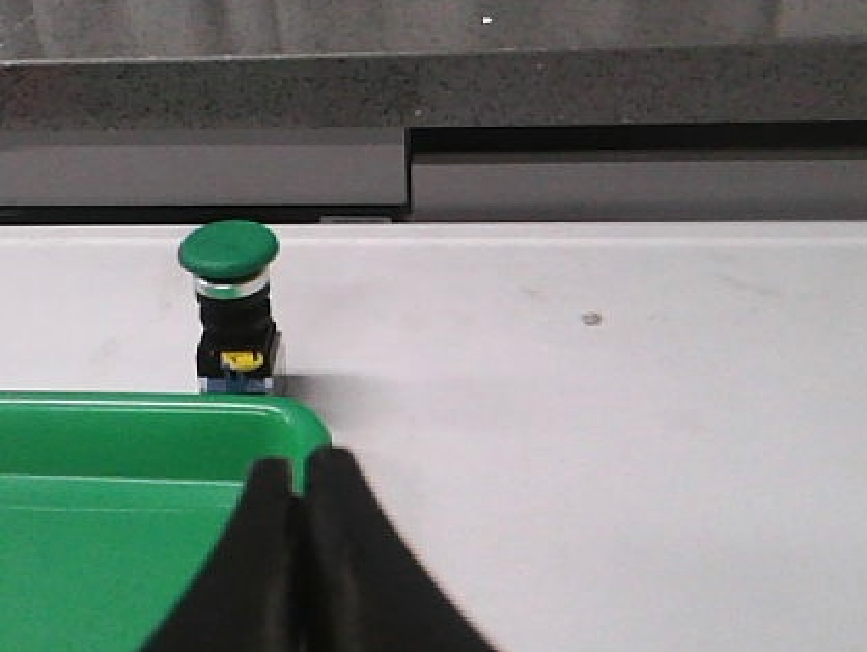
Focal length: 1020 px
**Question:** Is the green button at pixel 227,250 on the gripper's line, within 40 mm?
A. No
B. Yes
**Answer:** A. No

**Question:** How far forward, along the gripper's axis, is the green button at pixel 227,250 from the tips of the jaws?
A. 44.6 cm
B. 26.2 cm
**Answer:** B. 26.2 cm

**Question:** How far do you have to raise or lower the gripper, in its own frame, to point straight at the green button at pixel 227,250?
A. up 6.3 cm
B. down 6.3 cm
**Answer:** B. down 6.3 cm

